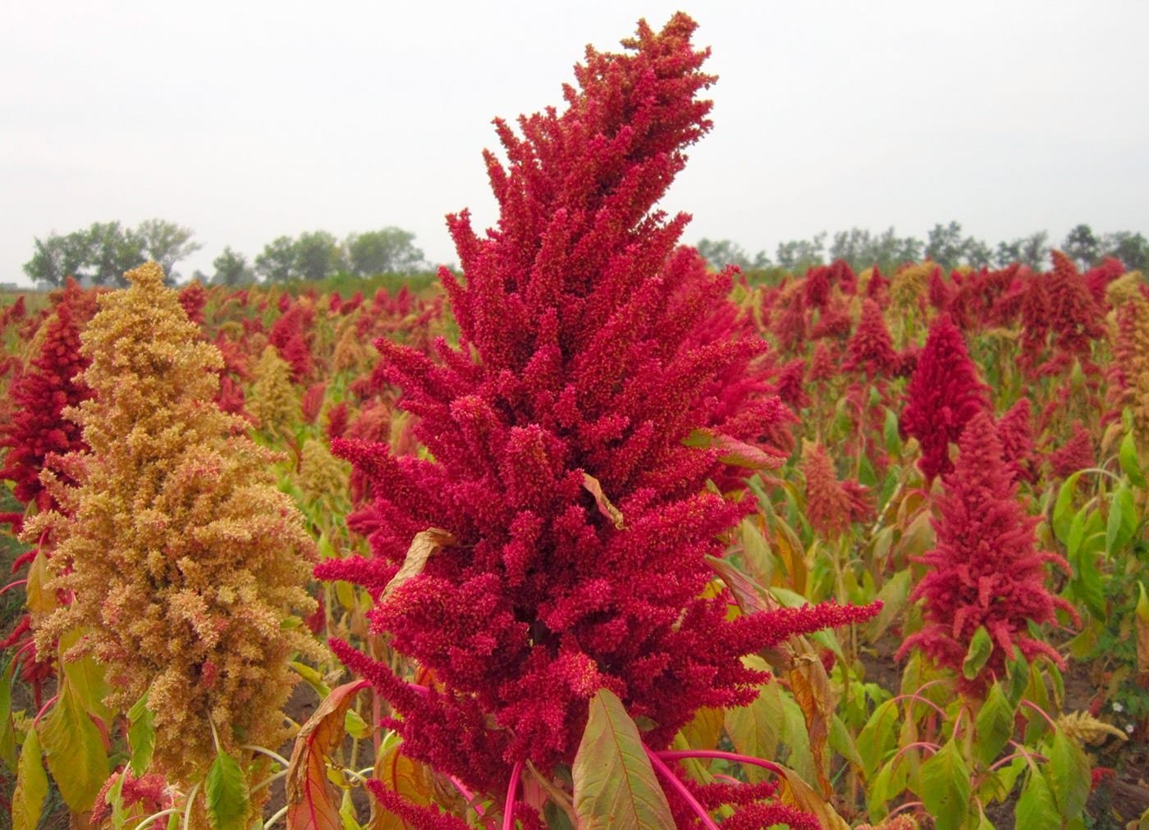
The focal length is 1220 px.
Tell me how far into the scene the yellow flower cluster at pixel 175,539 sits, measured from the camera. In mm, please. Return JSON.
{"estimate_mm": 745}
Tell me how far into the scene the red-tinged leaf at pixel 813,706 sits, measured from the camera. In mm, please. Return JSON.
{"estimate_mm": 714}
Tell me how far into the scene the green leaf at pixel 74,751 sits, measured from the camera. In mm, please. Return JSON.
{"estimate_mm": 936}
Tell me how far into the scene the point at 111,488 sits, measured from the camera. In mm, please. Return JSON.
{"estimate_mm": 768}
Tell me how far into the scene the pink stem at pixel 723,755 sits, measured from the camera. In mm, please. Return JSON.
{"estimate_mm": 658}
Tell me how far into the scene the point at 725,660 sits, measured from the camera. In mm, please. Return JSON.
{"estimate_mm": 630}
